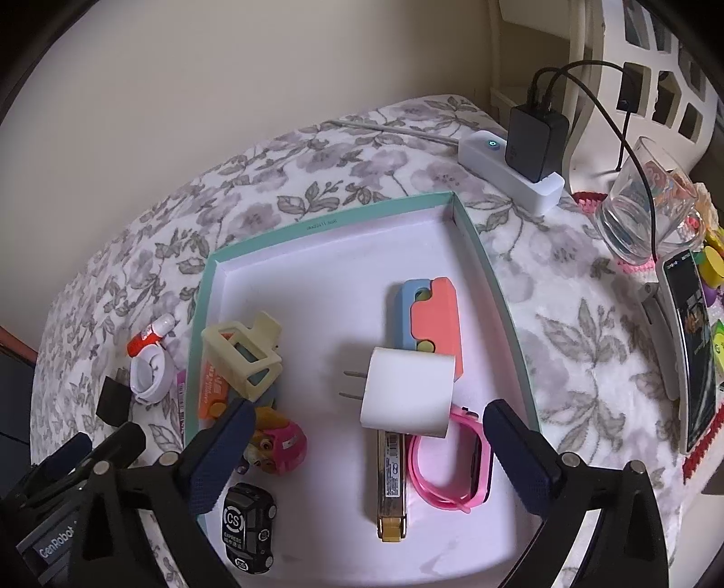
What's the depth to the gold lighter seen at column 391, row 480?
13.3cm
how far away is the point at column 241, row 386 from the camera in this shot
15.6cm
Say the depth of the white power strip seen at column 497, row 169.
21.9cm
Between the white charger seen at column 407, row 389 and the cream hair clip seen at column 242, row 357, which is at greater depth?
The cream hair clip
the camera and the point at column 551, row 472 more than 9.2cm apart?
Nope
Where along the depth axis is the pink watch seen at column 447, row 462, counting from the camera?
14.8cm
